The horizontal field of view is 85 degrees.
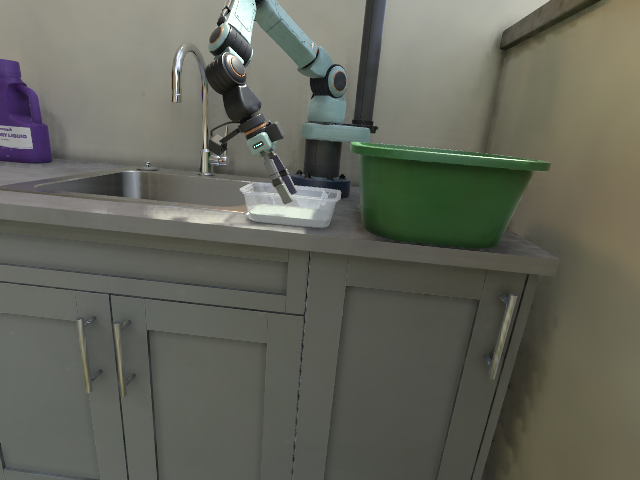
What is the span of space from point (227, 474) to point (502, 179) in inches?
33.79

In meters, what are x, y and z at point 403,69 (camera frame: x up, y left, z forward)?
(0.518, -0.254, 1.066)

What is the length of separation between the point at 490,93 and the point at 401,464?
104.2cm

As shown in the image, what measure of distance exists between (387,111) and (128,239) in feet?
2.719

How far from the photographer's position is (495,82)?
1058 millimetres

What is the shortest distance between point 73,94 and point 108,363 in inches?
36.41

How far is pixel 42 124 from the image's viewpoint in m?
1.069

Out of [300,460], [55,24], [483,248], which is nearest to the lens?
[483,248]

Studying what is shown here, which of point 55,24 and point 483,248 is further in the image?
point 55,24

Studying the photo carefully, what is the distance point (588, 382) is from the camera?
1.911 ft

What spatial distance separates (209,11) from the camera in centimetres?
105.9

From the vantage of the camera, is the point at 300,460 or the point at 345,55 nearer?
the point at 300,460

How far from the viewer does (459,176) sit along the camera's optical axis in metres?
0.536

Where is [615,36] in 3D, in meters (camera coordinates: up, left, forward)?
(0.348, -0.506, 0.601)

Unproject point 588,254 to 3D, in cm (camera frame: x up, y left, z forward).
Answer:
(-2.5, -46.8, 61.2)

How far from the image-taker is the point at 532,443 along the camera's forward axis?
2.349 feet

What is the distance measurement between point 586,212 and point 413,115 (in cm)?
61.2

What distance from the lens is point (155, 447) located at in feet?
2.644

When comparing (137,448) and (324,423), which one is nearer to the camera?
(324,423)

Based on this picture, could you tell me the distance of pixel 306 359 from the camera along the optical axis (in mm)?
706

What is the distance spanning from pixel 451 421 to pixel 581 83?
717 millimetres

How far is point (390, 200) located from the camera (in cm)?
56.7

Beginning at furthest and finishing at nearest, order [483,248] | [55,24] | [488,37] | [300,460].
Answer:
[55,24]
[488,37]
[300,460]
[483,248]
